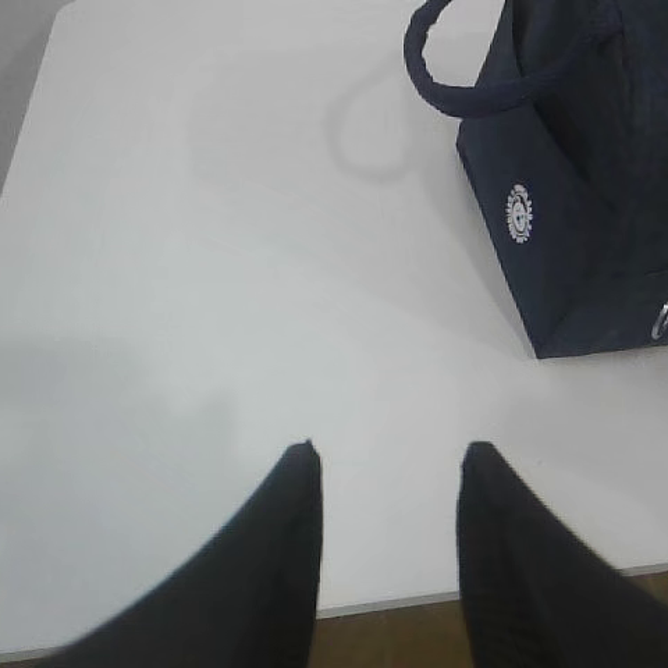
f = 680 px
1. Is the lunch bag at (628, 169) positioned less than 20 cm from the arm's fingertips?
no
